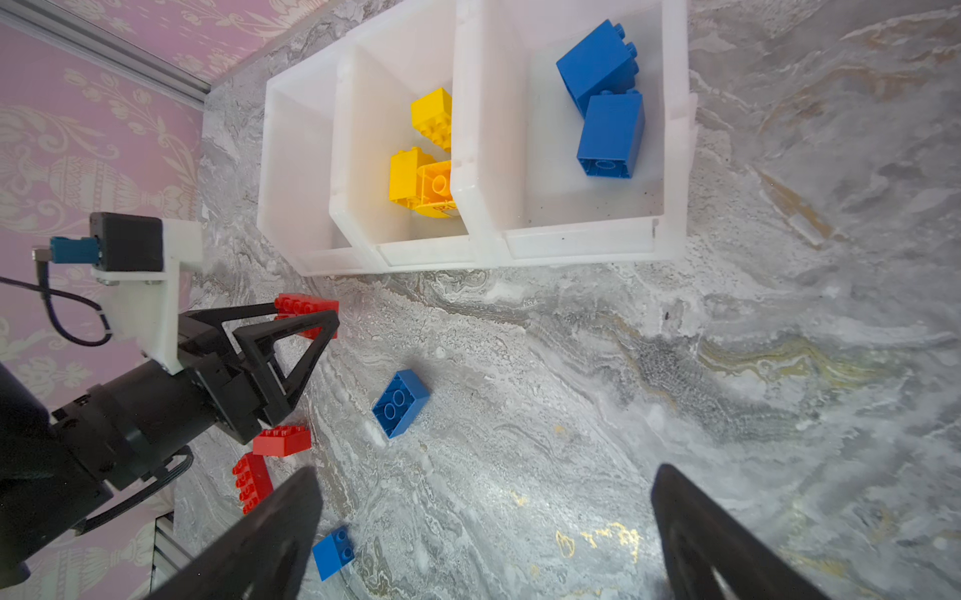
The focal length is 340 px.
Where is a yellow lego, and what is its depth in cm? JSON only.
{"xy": [408, 161], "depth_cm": 29.4}
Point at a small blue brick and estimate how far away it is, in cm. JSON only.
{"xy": [335, 548], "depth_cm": 33.7}
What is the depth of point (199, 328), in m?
0.242
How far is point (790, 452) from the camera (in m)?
0.185
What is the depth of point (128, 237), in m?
0.190
